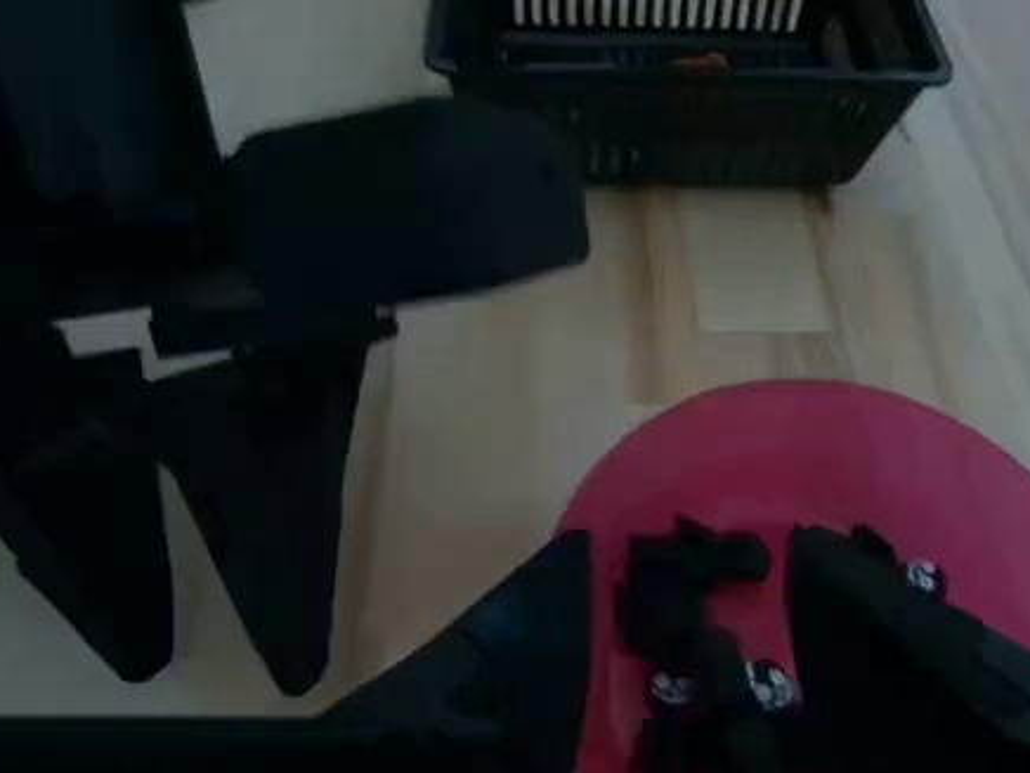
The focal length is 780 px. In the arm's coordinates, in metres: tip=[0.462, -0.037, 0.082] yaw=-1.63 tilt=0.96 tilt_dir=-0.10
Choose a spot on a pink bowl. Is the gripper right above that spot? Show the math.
Pink bowl: at (983, 511)
Spot straight below the gripper: (640, 705)
Error right in the picture ≈ 0.077 m
Error up in the picture ≈ 0.037 m
Picture right, in the arm's axes = (cos(yaw), sin(yaw)) = (cos(-1.63), sin(-1.63)) = (-0.059, -0.998)
Picture up, in the arm's axes = (-sin(yaw), cos(yaw)) = (0.998, -0.059)
Move = error right · picture right + error up · picture up = 0.077 · (-0.059, -0.998) + 0.037 · (0.998, -0.059) = (0.032, -0.079) m
Goal = tip + move = (0.462, -0.037) + (0.032, -0.079) = (0.494, -0.116) m
Distance to move = √(0.032² + (-0.079)²) = 0.085 m
Lined up (within 0.02 m)? 0.085 ≥ 0.02, so no
